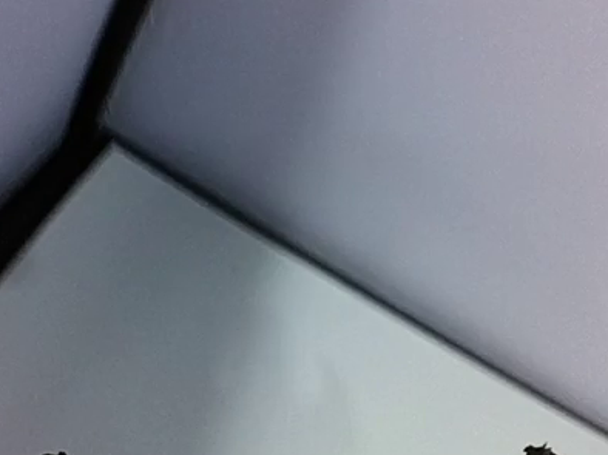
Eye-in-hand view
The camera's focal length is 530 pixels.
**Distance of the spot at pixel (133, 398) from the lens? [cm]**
43.3 centimeters

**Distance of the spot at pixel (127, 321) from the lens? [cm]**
47.9 centimeters

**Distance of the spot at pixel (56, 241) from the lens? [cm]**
48.7 centimeters

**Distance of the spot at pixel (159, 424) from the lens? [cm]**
43.1 centimeters

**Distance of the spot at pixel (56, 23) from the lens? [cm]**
39.7 centimeters

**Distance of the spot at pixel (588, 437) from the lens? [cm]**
77.2 centimeters

